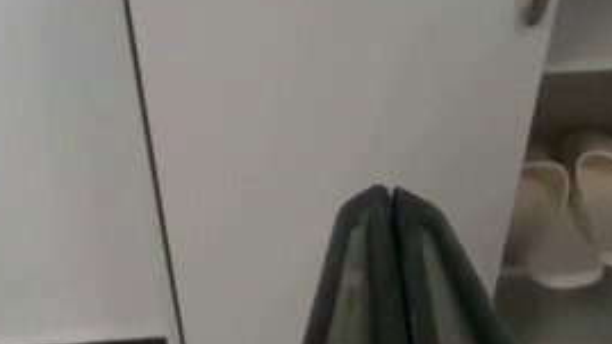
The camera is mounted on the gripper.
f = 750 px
what is distance of the spot at pixel column 44, row 342 to the camera
A: 901 millimetres
B: 383 millimetres
C: 587 millimetres
D: 1382 millimetres
Answer: A
I'd like the distance from the camera to the spot at pixel column 60, row 228.
A: 1629 millimetres
B: 818 millimetres
C: 3244 millimetres
Answer: B
quick q: the spot at pixel column 278, row 297 farther from cam than the spot at pixel column 531, row 201?
A: No
B: Yes
Answer: A
Give me the depth of the spot at pixel column 169, row 297.
A: 540 millimetres
B: 1240 millimetres
C: 818 millimetres
Answer: A
Depth to the spot at pixel column 290, row 1, please.
A: 436 millimetres
B: 818 millimetres
Answer: A
How far does the spot at pixel column 312, row 167 lie from the point of view of this shot?
A: 1905 millimetres
B: 1217 millimetres
C: 778 millimetres
D: 497 millimetres
Answer: D
The spot at pixel column 290, row 1 is how far from the spot at pixel column 60, row 228?
A: 952 millimetres
B: 129 millimetres
C: 252 millimetres
D: 489 millimetres
Answer: D
